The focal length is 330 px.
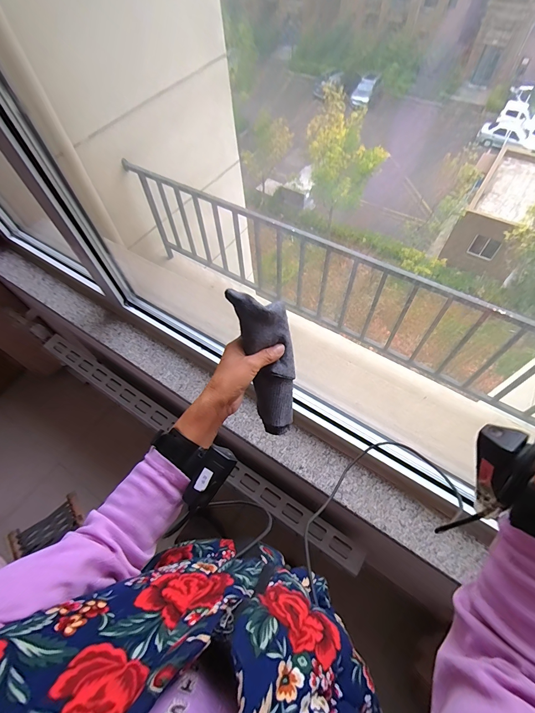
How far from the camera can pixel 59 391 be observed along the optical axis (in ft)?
5.067

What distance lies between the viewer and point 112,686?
0.174 m

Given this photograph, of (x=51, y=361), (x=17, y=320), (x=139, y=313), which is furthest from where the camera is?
(x=51, y=361)

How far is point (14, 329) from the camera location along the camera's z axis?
4.139 ft

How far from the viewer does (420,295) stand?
1.460 m

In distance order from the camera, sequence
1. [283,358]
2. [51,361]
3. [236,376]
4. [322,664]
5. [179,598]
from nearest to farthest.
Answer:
[322,664] → [179,598] → [236,376] → [283,358] → [51,361]

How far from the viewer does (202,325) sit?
36.41 inches

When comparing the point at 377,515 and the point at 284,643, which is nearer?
the point at 284,643

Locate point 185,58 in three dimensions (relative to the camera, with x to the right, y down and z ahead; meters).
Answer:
(-0.390, -1.411, 1.541)

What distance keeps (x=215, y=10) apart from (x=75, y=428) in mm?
2155

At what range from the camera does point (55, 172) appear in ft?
2.105

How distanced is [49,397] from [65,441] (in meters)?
0.228

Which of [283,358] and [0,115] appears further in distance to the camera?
[0,115]

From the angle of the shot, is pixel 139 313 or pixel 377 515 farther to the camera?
pixel 139 313

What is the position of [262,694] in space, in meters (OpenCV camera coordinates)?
(-0.003, 0.181, 0.174)

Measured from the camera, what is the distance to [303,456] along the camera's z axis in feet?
2.337

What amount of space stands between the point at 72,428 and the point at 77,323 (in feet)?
2.902

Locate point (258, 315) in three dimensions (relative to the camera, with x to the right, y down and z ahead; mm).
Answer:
(-11, -51, 405)

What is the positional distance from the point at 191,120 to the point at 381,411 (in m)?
1.858

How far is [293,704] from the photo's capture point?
18.5 centimetres

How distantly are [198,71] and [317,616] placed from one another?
2.167 meters

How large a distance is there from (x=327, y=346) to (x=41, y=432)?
142.8cm

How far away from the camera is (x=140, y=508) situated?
1.148ft
